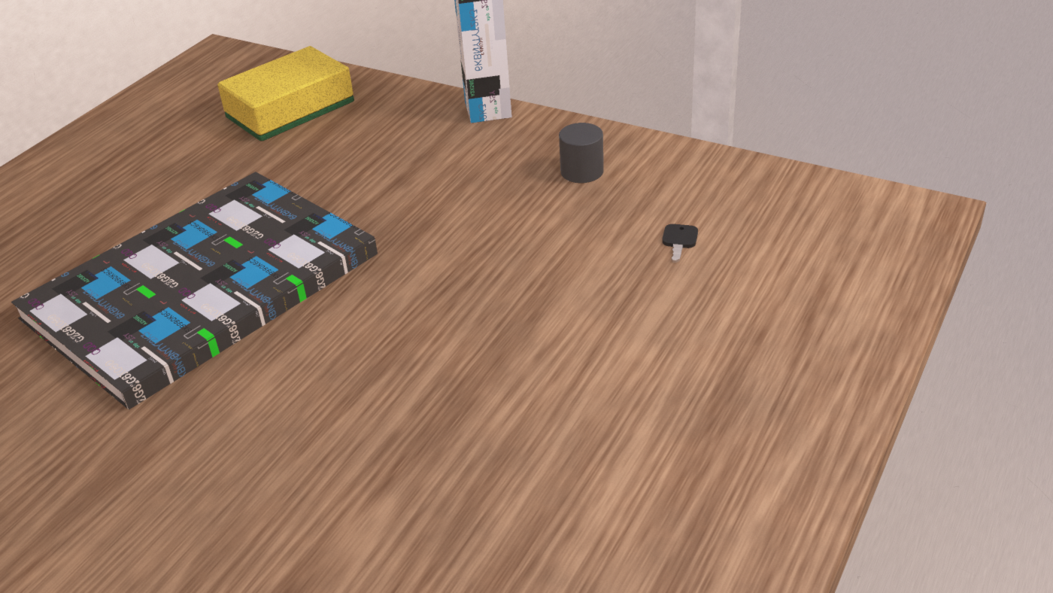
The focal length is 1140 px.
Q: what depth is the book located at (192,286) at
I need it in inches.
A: Approximately 35.3 inches
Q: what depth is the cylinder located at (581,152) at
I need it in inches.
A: Approximately 39.0 inches
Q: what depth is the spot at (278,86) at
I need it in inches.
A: Approximately 43.5 inches
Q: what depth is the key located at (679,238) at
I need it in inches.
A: Approximately 36.7 inches
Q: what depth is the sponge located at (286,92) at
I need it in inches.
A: Approximately 43.1 inches
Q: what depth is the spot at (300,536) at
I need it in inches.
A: Approximately 28.1 inches
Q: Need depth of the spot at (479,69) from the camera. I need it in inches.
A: Approximately 42.2 inches
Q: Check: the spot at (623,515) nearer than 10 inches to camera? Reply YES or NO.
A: NO
